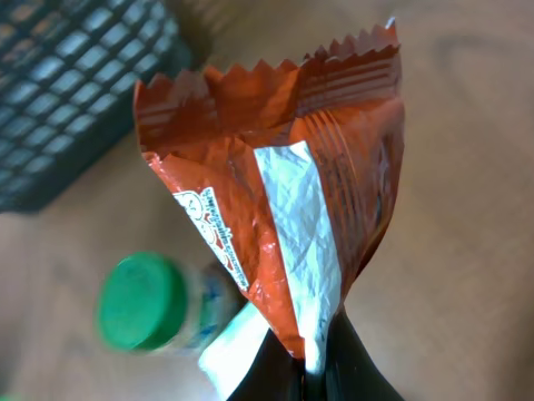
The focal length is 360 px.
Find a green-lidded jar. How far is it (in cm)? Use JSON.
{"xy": [166, 310], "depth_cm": 22.9}
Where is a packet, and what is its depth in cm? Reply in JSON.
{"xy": [253, 163], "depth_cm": 8.0}
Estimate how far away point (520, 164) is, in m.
0.25
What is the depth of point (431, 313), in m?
0.24
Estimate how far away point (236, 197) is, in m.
0.08
